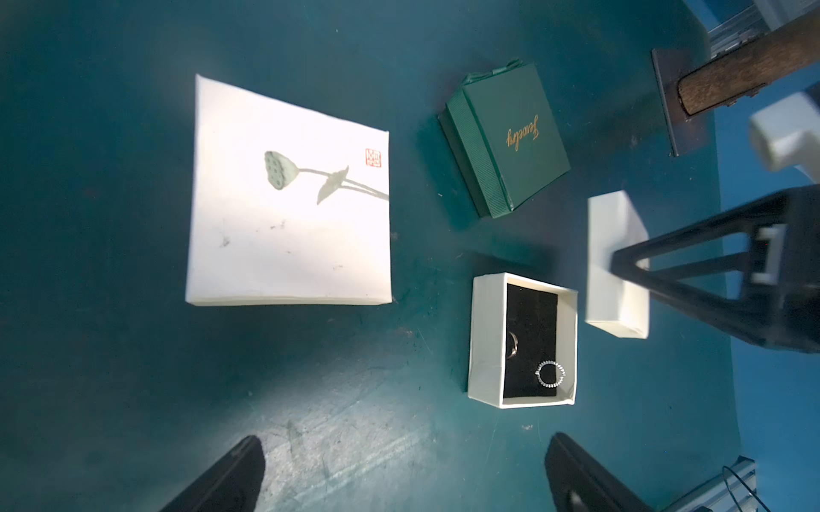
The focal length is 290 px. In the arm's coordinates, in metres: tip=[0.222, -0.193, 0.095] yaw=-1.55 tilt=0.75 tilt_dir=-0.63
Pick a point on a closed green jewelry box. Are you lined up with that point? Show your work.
Closed green jewelry box: pixel (506, 141)
Spot straight below the gripper: (336, 378)
Error right in the picture: about 0.105 m
Error up in the picture: about 0.145 m
Picture right, in the arm's axes = (cos(yaw), sin(yaw)) = (cos(-1.55), sin(-1.55)) = (0.021, -1.000)
Picture up, in the arm's axes = (-sin(yaw), cos(yaw)) = (1.000, 0.021)
Move = error right * picture right + error up * picture up = 0.105 * (0.021, -1.000) + 0.145 * (1.000, 0.021) = (0.147, -0.102) m
Target = tip + move = (0.222, -0.193) + (0.147, -0.102) = (0.369, -0.295) m
Distance to move = sqrt(0.147^2 + (-0.102)^2) = 0.179 m
Lined up (within 0.02 m)? 0.179 >= 0.02, so no
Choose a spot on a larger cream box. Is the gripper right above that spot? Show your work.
Larger cream box: pixel (289, 200)
Spot straight below the gripper: (336, 378)
Error right in the picture: about -0.033 m
Error up in the picture: about 0.084 m
Picture right, in the arm's axes = (cos(yaw), sin(yaw)) = (cos(-1.55), sin(-1.55)) = (0.021, -1.000)
Picture up, in the arm's axes = (-sin(yaw), cos(yaw)) = (1.000, 0.021)
Move = error right * picture right + error up * picture up = -0.033 * (0.021, -1.000) + 0.084 * (1.000, 0.021) = (0.083, 0.035) m
Target = tip + move = (0.222, -0.193) + (0.083, 0.035) = (0.305, -0.158) m
Distance to move = sqrt(0.083^2 + 0.035^2) = 0.090 m
Lined up (within 0.02 m)? 0.090 >= 0.02, so no
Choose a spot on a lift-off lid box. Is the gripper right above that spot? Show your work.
Lift-off lid box: pixel (486, 337)
Spot straight below the gripper: (336, 378)
Error right in the picture: about 0.102 m
Error up in the picture: about 0.018 m
Picture right, in the arm's axes = (cos(yaw), sin(yaw)) = (cos(-1.55), sin(-1.55)) = (0.021, -1.000)
Picture up, in the arm's axes = (-sin(yaw), cos(yaw)) = (1.000, 0.021)
Move = error right * picture right + error up * picture up = 0.102 * (0.021, -1.000) + 0.018 * (1.000, 0.021) = (0.020, -0.102) m
Target = tip + move = (0.222, -0.193) + (0.020, -0.102) = (0.242, -0.295) m
Distance to move = sqrt(0.020^2 + (-0.102)^2) = 0.104 m
Lined up (within 0.02 m)? 0.104 >= 0.02, so no
